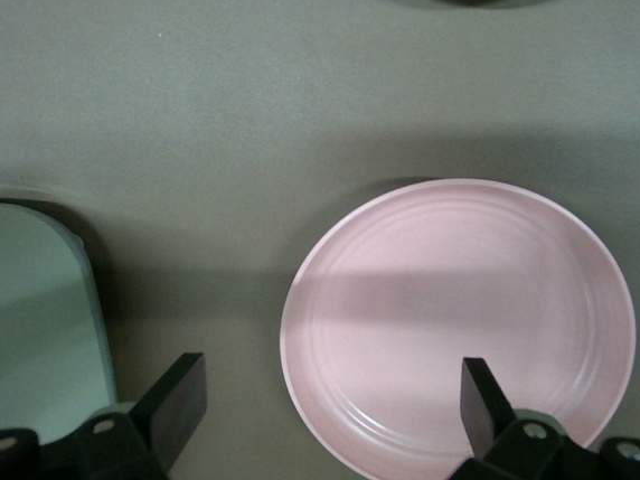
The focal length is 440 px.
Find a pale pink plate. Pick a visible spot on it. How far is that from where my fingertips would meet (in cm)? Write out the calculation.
Where the fingertips would meet: at (334, 380), depth ~ 16.4 cm
Pale pink plate: at (443, 272), depth ~ 25.7 cm
Forward = object depth - fingertip depth = 25.7 - 16.4 = 9.3 cm
Right of the fingertips ~ 5.9 cm
Down from the fingertips ~ -2.9 cm
Distance = sqrt(forward**2 + right**2 + down**2) = sqrt(9.3**2 + 5.9**2 + (-2.9)**2) = 11.4 cm
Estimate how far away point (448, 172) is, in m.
0.248
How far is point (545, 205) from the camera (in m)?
0.227
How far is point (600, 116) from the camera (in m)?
0.237
